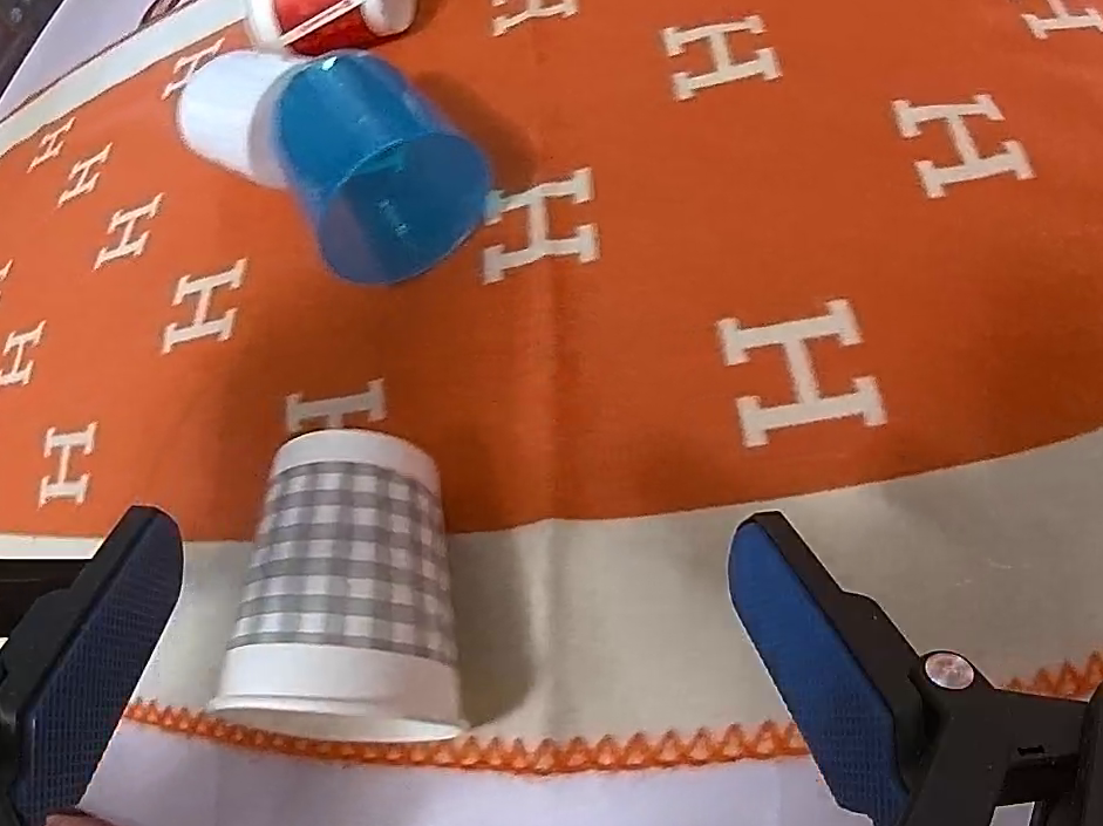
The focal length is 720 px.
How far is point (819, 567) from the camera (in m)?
0.094
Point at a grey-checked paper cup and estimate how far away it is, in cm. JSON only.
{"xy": [346, 585], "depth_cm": 18.3}
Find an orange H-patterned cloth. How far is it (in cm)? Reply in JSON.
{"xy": [831, 179], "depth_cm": 23.8}
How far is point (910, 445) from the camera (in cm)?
18.8
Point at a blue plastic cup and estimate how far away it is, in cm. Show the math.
Pixel: (380, 176)
Edges: (311, 225), (432, 104)
Apparent size = √((432 − 311)² + (225 − 104)²) = 171 px
Real size ≈ 6.6 cm
Distance = focal length × real size ÷ apparent size = 720 × 6.6 ÷ 171 = 27.8 cm
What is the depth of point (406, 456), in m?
0.219
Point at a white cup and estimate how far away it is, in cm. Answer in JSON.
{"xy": [222, 106], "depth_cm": 33.7}
